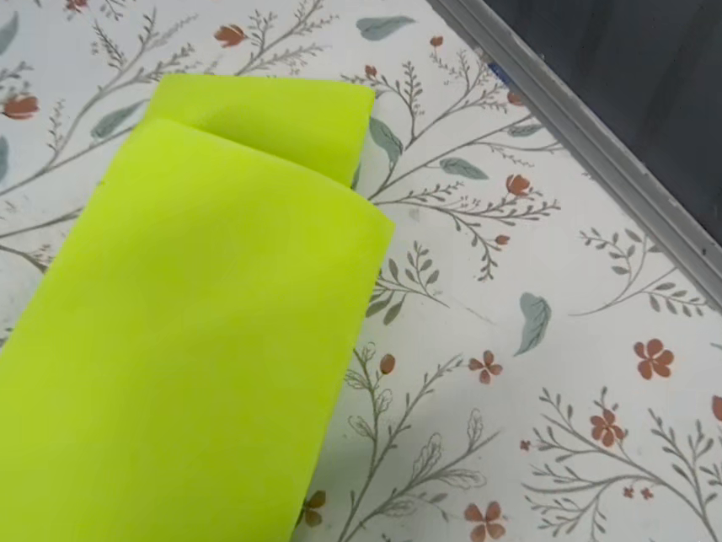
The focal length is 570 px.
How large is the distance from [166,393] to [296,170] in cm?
9.1

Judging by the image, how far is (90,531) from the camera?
0.180 m

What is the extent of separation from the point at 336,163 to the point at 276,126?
0.035 m

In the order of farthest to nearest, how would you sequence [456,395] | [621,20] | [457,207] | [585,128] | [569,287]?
[585,128]
[621,20]
[457,207]
[569,287]
[456,395]

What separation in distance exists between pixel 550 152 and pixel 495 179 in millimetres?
35

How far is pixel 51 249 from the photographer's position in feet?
0.833

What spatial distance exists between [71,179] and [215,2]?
0.132 metres

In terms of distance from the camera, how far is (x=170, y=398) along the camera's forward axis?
197 millimetres

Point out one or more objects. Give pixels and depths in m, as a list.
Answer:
- folded lime-green paper [158,391]: 0.198 m

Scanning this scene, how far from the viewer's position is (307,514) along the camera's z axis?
0.645 ft

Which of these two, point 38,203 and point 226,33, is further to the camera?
point 226,33

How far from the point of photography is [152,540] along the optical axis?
17.8cm

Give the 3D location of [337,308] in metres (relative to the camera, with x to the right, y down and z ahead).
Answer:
(-0.008, 0.013, 0.205)

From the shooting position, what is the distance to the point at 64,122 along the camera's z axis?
0.291 metres

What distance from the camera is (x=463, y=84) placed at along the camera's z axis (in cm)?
30.8

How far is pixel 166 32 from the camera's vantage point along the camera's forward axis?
0.327 meters

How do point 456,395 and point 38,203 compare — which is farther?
point 38,203

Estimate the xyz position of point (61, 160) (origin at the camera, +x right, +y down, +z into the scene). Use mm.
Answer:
(-138, -47, 279)
